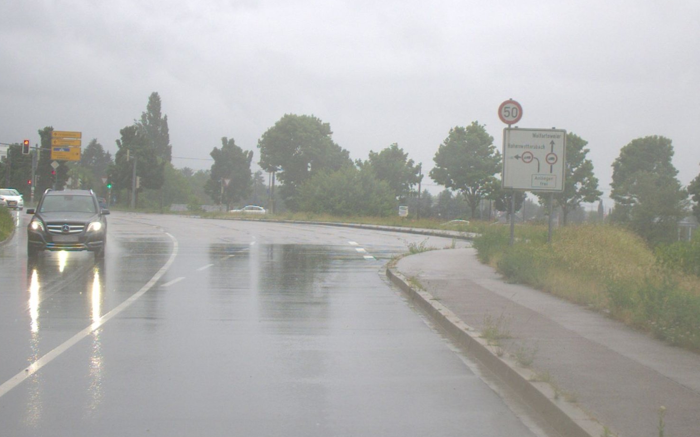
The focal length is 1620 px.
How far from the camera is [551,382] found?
12.3 m

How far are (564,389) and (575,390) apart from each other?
89 millimetres

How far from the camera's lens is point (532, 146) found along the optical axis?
129 feet

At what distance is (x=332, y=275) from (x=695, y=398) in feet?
90.7

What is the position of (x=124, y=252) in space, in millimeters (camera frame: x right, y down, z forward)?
(-5787, 871, 41423)

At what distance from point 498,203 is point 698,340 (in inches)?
942

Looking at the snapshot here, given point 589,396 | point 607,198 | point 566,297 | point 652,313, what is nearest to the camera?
point 589,396

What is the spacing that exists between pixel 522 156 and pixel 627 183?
2589mm

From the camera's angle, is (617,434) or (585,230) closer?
(617,434)

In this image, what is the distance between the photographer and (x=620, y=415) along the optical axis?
11077 mm

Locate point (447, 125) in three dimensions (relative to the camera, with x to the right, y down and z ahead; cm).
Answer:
(237, -225, 3939)

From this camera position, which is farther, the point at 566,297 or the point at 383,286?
the point at 383,286

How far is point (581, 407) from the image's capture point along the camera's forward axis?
11120 millimetres

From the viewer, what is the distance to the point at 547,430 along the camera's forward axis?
433 inches

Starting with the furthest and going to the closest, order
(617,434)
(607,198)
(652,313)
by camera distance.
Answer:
(607,198)
(652,313)
(617,434)

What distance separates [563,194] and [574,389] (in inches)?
1059

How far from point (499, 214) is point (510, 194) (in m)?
0.57

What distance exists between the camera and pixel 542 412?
11.9m

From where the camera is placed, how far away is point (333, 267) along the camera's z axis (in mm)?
39360

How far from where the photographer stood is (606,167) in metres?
38.9

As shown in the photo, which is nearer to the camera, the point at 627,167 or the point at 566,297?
the point at 566,297

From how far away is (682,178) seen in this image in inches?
1523

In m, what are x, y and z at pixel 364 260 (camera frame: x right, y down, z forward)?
(0.35, 1.01, 39.48)
